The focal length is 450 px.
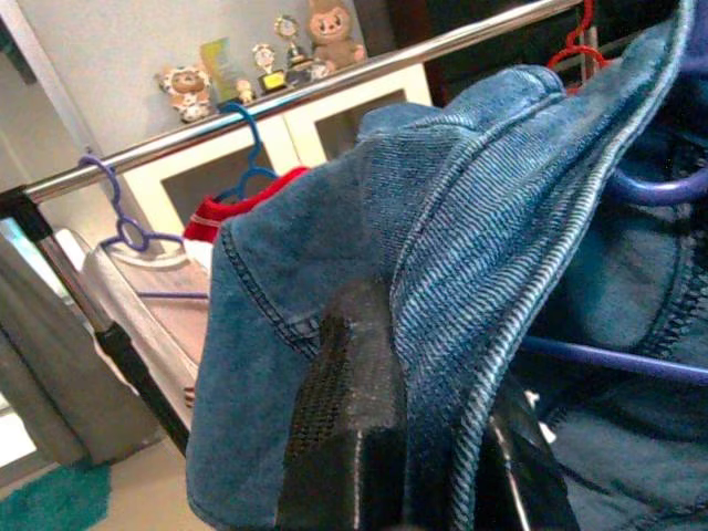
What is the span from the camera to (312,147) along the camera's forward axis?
0.98 meters

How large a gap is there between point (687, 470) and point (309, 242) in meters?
0.13

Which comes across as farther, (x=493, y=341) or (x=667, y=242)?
(x=667, y=242)

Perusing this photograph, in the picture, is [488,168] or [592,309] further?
[592,309]

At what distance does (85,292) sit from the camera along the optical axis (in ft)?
1.64

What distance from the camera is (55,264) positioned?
0.48m

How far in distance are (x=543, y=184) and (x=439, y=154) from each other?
0.02m

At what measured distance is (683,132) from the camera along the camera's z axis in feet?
0.41

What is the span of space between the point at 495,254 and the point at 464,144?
0.078 feet

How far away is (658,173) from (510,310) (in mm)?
93

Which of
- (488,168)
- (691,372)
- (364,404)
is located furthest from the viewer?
(691,372)

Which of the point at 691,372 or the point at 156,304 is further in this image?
the point at 156,304

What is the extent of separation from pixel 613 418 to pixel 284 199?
0.387 feet

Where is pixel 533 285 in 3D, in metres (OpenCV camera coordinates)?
(0.026, 0.003, 0.067)

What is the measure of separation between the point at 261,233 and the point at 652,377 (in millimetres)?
122

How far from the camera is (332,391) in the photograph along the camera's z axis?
6.1cm

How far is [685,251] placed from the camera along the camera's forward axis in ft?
0.42

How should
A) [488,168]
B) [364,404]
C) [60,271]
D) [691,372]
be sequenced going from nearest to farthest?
[364,404] → [488,168] → [691,372] → [60,271]

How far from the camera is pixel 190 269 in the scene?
1.551ft

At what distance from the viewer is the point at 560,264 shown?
0.224 feet

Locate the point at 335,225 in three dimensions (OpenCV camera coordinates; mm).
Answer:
(-6, -11, 126)

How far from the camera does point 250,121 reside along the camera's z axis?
1.614 ft

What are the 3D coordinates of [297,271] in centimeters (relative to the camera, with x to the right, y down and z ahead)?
(-1.9, 0.2, 13.8)
